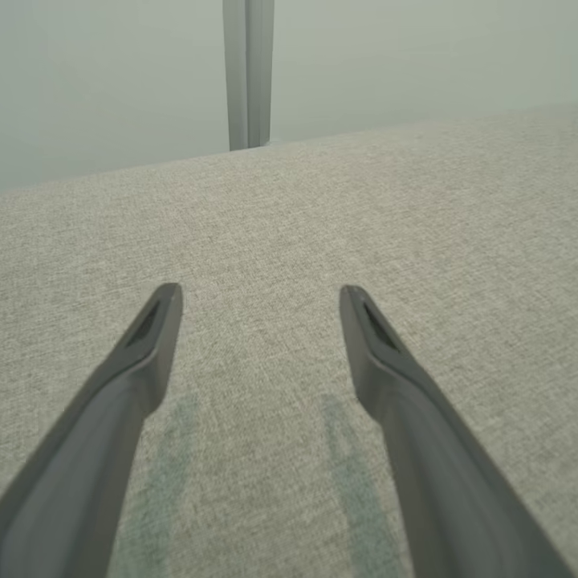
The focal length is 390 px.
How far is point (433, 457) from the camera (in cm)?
6.0
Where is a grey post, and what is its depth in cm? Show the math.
Location: (248, 73)
Edge pixels: (225, 75), (271, 75)
Apparent size = 271 − 225 = 46 px
Actual size ≈ 7.1 cm
Distance = focal length × actual size ÷ apparent size = 390 × 7.1 ÷ 46 = 60.2 cm
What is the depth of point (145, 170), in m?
0.294
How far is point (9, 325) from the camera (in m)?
0.157
